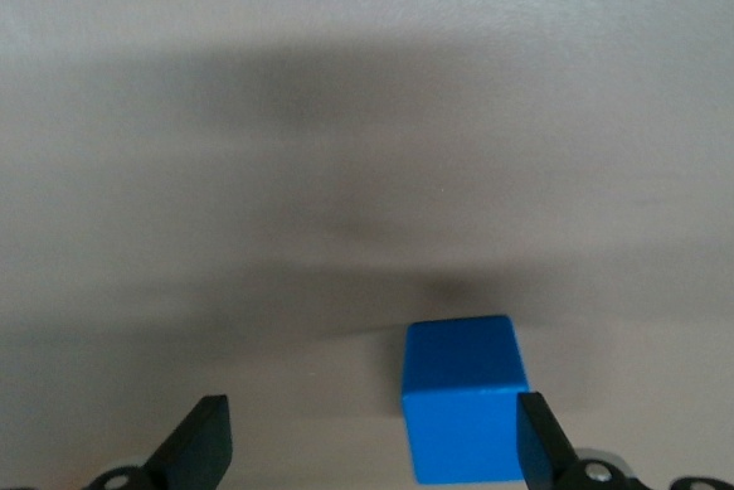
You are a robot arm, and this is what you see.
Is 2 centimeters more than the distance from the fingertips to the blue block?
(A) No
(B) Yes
(A)
